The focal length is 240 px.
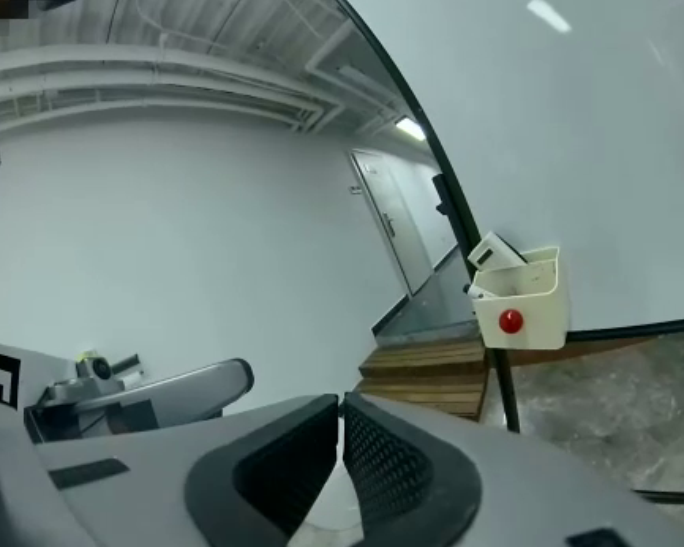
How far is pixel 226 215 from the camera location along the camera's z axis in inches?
61.26

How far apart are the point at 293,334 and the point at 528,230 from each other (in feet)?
5.231

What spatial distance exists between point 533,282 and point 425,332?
1.814 m

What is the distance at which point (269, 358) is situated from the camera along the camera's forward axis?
1495mm

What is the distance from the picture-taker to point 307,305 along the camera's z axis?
184.5 centimetres

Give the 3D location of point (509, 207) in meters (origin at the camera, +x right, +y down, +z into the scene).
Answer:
(0.257, -0.101, 0.318)

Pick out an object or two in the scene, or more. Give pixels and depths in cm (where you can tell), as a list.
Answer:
- white holder box (526, 296): 25.0 cm
- large whiteboard (624, 78)

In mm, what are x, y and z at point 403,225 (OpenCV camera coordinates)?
(949, -744, 3582)

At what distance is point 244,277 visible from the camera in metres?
1.529

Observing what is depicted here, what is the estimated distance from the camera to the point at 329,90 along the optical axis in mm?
2180

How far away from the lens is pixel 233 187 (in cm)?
164.9

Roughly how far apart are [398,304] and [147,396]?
2.855 meters

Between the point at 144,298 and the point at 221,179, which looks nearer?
the point at 144,298

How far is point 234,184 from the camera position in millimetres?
1667

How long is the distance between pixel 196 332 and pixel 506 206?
1.466 m

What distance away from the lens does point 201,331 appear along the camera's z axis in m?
1.235

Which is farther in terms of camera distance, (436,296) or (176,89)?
(436,296)

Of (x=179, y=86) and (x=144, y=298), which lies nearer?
(x=144, y=298)
